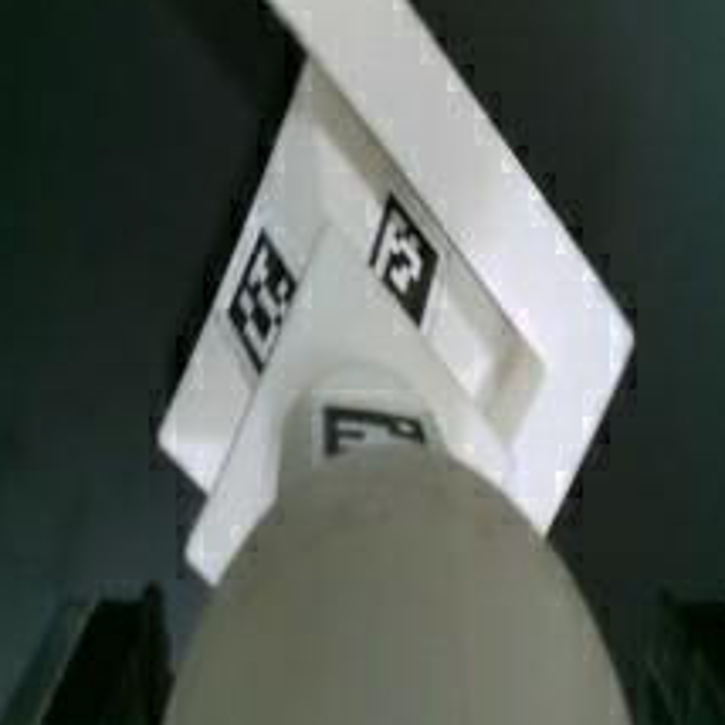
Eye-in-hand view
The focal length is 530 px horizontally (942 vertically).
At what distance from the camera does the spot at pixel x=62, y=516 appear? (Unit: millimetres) 184 mm
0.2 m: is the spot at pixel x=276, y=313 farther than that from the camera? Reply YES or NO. NO
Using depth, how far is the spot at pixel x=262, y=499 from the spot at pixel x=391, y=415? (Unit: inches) 1.4 in
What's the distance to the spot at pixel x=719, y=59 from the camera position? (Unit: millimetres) 181 mm
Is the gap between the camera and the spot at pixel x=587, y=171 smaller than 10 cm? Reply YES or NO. NO
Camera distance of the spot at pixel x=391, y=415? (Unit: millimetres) 108 mm
